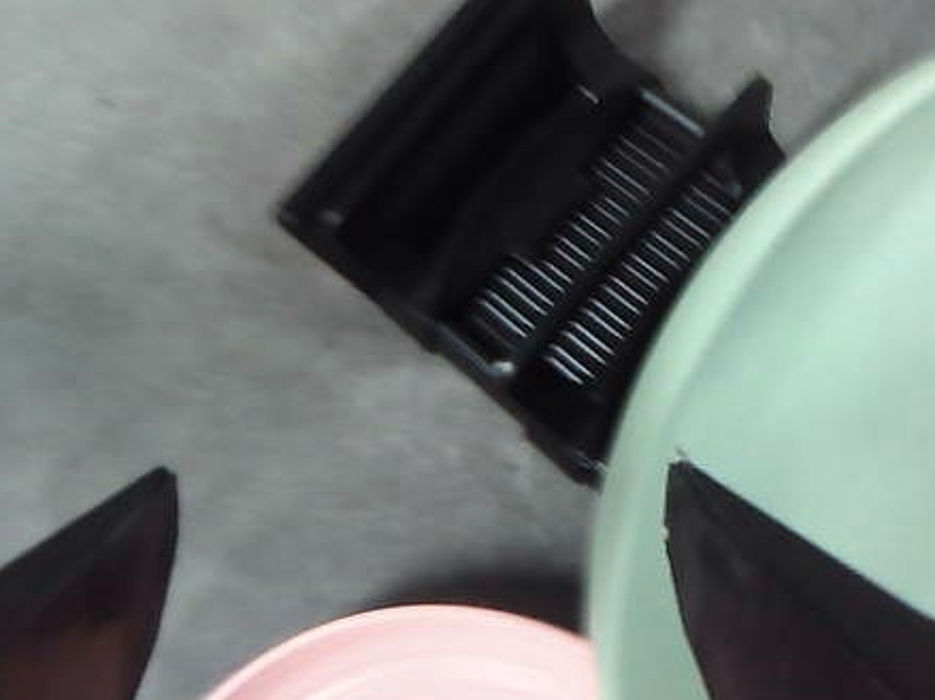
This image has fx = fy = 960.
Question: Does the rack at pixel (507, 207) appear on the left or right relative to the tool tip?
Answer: Hmm, right.

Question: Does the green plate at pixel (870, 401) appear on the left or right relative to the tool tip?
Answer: Hmm, right.

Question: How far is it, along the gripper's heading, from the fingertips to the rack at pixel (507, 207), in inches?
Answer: Close to 7.0 inches.

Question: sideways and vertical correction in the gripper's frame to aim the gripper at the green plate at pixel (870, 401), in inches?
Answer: Go 3.7 inches right and 1.1 inches down.

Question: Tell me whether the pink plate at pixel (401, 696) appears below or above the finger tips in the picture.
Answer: The pink plate at pixel (401, 696) appears below the finger tips in the picture.

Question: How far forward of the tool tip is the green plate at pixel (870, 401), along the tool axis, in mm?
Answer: I'd say 74 millimetres.

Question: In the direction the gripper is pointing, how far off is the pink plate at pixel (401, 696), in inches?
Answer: Approximately 4.3 inches.

